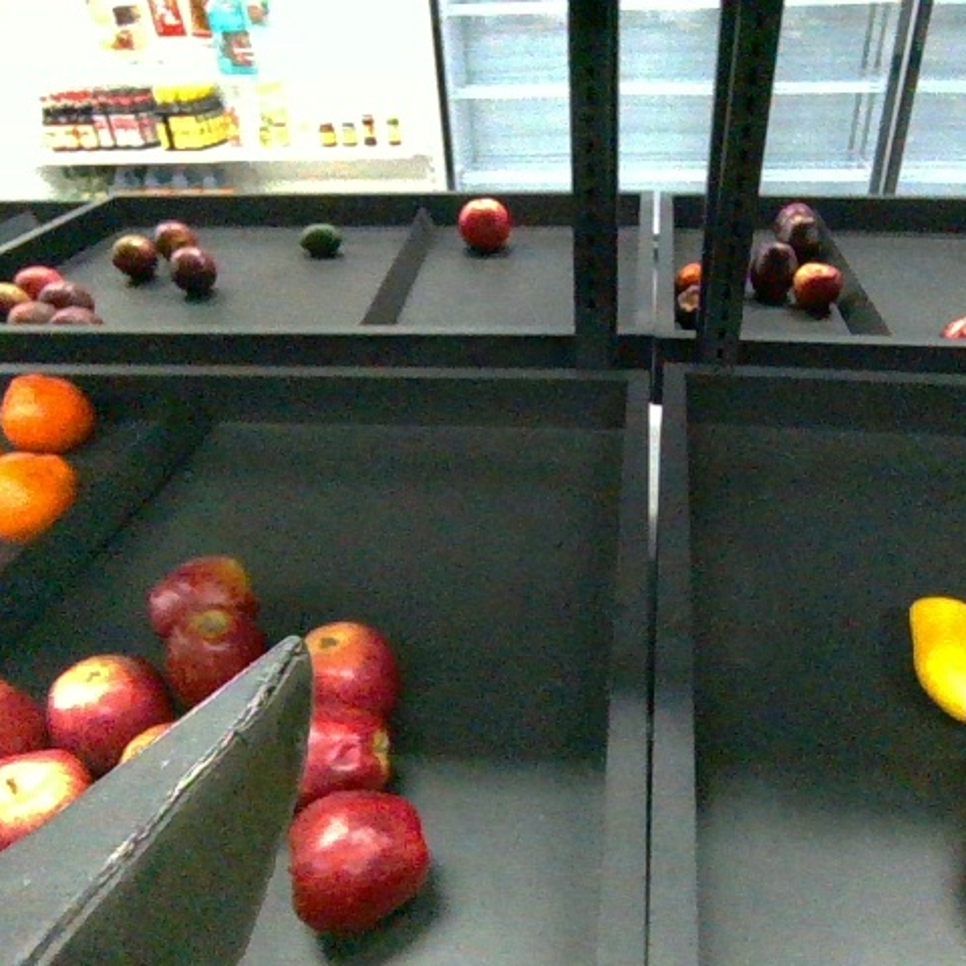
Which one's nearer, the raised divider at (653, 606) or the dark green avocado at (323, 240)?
the raised divider
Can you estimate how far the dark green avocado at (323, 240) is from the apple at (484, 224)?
0.30 m
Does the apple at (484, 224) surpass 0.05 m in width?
yes
